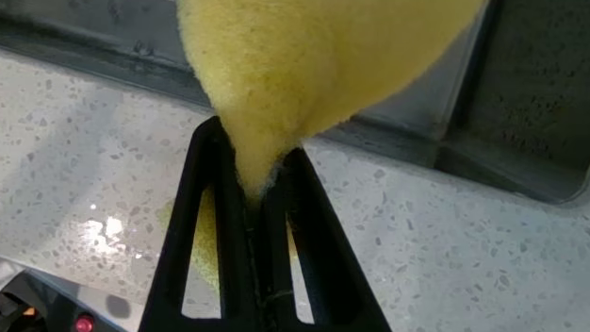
Prompt: Determine the distance from the surface at (488, 298) to the surface at (447, 140).
Response: Just about 8.0 inches.

Prompt: Please tell me whether the surface at (494, 61) or the surface at (488, 298) is farther from the camera.
Response: The surface at (494, 61), I'd say.

Prompt: Could you work out the distance between the surface at (361, 24) and the surface at (557, 185)?
Response: Roughly 9.3 inches.

Prompt: Need the farther of the surface at (447, 140) and the surface at (557, 185) from the camera.
Response: Probably the surface at (447, 140).

Prompt: Which is nearer to the camera, would you say: the surface at (361, 24) or the surface at (498, 240)?
Response: Should be the surface at (361, 24).

Prompt: Could you work out the distance between the surface at (498, 240) and the surface at (290, 133)?
Response: 8.4 inches or so.

Prompt: Along the viewing direction, how far away is the surface at (290, 133)?
Response: It's 4.2 inches away.

